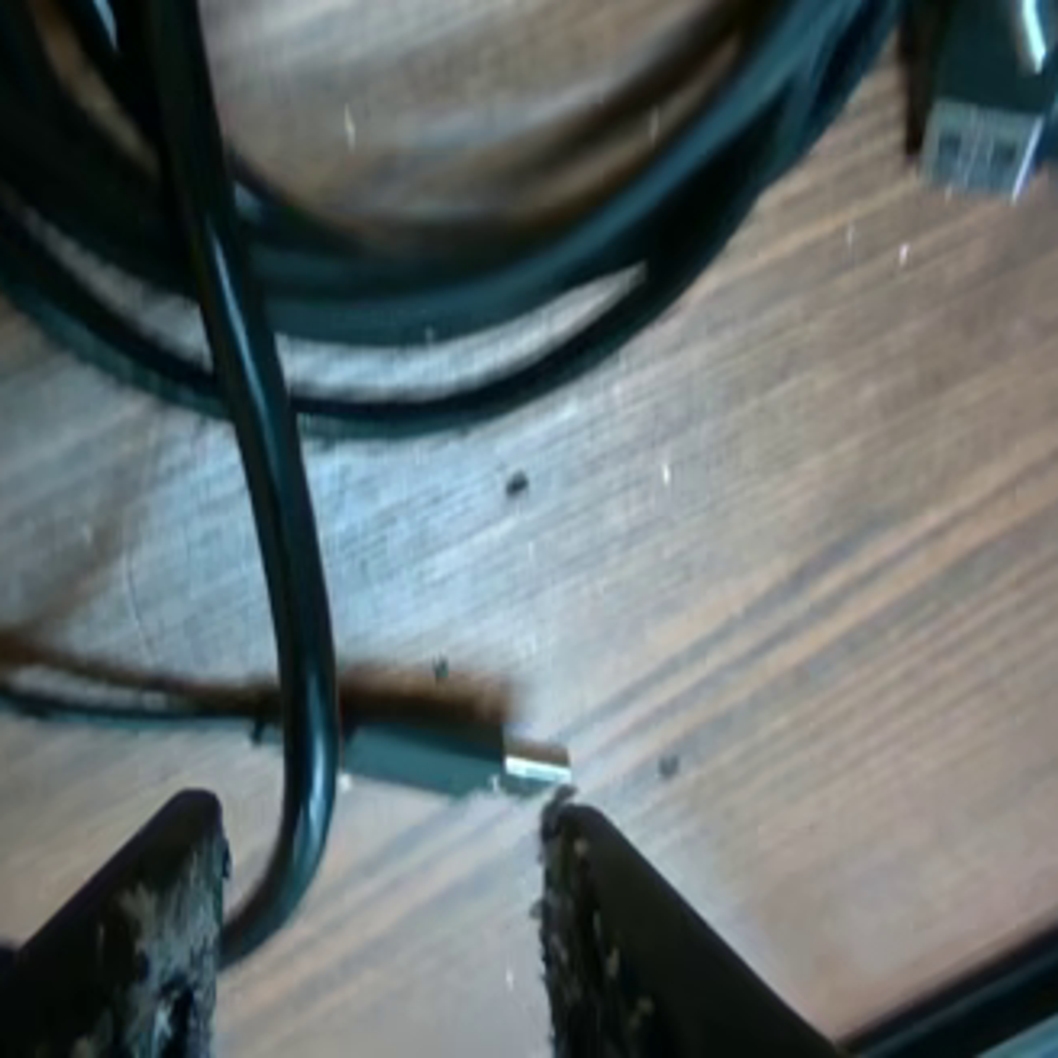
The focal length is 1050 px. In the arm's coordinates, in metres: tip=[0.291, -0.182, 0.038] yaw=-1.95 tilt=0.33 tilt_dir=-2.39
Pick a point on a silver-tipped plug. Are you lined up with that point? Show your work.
Silver-tipped plug: at (462, 766)
Spot straight below the gripper: (293, 574)
Error right in the picture ~ 0.024 m
Error up in the picture ~ -0.042 m
Picture right, in the arm's axes = (cos(yaw), sin(yaw)) = (cos(-1.95), sin(-1.95)) = (-0.370, -0.929)
Picture up, in the arm's axes = (-sin(yaw), cos(yaw)) = (0.929, -0.370)
Move = error right * picture right + error up * picture up = 0.024 * (-0.370, -0.929) + (-0.042) * (0.929, -0.370) = (-0.048, -0.007) m
Goal = tip + move = (0.291, -0.182) + (-0.048, -0.007) = (0.243, -0.189) m
Distance to move = sqrt((-0.048)**2 + (-0.007)**2) = 0.049 m
Lined up (within 0.02 m)? 0.049 >= 0.02, so no
